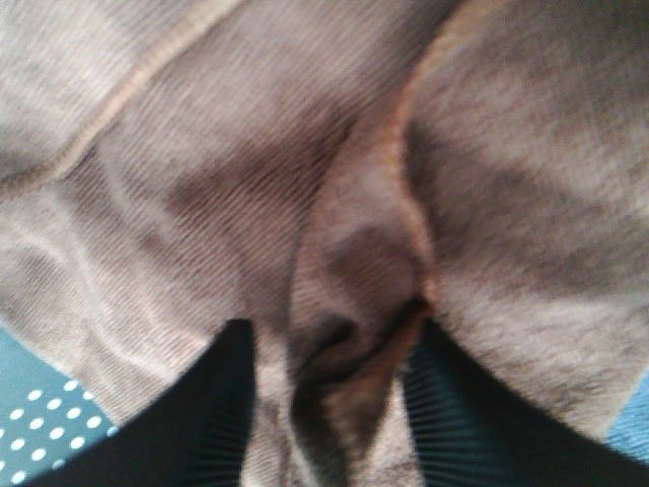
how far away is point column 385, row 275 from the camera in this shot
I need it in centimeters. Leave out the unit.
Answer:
11.3
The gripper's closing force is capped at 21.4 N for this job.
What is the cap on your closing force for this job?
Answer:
My closing force is capped at 21.4 N.
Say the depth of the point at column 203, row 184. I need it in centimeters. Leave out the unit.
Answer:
12.1
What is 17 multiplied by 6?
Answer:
102
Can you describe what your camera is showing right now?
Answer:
Two dark, blurry gripper fingers are at a fold in a piece of brownish ribbed fabric with raised seams, with a teal white-dotted surface at the lower left and a bit of blue at the lower right.
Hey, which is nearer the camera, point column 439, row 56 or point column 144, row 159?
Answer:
point column 439, row 56
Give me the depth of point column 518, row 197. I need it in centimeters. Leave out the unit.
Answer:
10.0
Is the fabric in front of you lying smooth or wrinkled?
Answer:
Wrinkled and bunched up
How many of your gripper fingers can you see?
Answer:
Two
